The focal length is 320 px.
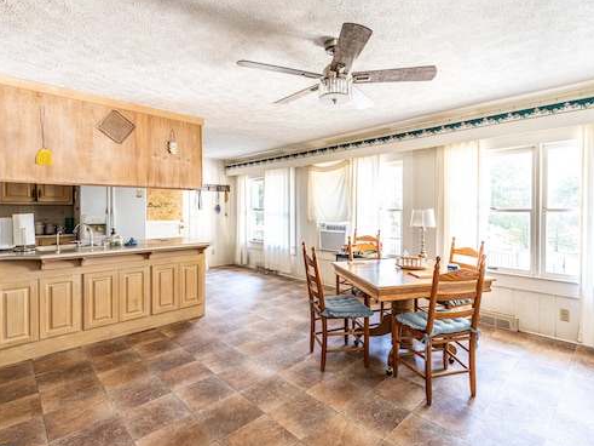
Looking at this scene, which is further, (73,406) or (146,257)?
(146,257)

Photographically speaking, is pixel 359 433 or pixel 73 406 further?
pixel 73 406

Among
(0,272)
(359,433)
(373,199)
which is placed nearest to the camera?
(359,433)

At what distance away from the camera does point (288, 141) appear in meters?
5.47

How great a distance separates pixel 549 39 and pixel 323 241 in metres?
4.20

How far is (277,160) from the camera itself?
6358mm

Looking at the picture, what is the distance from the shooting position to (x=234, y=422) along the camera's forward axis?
7.02 ft

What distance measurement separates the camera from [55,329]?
3291 millimetres

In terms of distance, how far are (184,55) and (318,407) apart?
2690mm

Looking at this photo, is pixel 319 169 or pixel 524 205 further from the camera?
pixel 319 169

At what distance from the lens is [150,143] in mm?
3751

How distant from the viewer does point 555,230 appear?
3.14 meters

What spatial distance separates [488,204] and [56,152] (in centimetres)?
450

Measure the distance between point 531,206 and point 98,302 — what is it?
15.3ft

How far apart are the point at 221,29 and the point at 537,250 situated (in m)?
3.59

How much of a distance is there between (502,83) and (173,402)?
3.72 m

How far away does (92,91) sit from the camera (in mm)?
3241

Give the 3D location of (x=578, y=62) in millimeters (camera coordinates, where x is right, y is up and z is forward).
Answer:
(2188, 1244, 2270)

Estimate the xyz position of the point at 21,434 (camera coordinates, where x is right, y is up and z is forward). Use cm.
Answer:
(-163, -126, 213)

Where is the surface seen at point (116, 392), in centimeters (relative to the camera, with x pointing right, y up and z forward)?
(-131, -124, 256)

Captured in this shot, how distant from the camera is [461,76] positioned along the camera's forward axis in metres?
2.62

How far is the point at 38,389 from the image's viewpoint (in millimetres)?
2646

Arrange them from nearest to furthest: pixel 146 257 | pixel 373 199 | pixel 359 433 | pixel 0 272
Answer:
pixel 359 433, pixel 0 272, pixel 146 257, pixel 373 199
